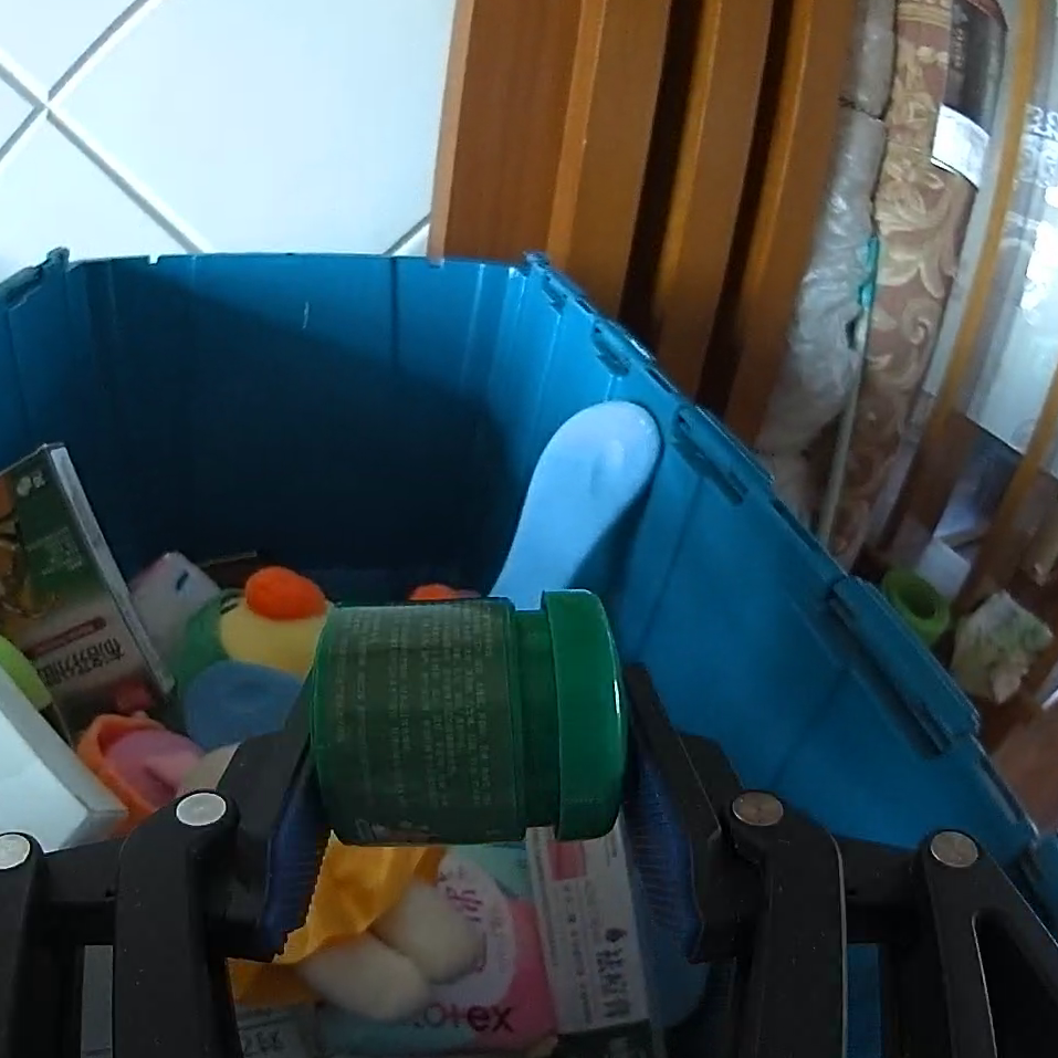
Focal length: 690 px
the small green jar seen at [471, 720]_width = 4.5cm
